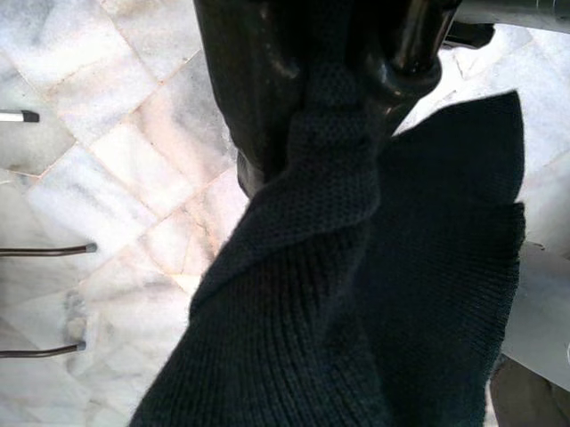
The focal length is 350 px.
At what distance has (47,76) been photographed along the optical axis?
81.0 centimetres

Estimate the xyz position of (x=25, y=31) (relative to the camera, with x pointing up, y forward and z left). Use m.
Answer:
(0.415, 0.779, 0.572)

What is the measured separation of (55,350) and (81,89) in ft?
2.54

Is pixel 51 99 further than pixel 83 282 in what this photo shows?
No

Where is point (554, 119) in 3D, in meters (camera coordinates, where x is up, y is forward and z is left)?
(0.220, 0.772, -0.586)

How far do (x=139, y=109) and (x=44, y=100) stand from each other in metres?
0.23

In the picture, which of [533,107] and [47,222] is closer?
[533,107]

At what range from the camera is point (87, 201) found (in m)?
0.93

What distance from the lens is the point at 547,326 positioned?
0.19m

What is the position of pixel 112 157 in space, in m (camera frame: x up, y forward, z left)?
(0.155, 0.871, 0.425)

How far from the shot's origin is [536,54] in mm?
728

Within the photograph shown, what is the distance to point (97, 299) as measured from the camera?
1053 mm

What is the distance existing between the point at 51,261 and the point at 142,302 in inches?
11.02

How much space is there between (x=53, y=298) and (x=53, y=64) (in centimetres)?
67.0

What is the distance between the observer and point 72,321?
3.605 ft

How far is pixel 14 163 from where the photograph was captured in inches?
35.47

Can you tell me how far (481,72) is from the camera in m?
0.75

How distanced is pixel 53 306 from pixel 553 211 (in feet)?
4.59

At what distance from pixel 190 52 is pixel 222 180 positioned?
0.949ft

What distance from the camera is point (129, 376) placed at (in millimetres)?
1180
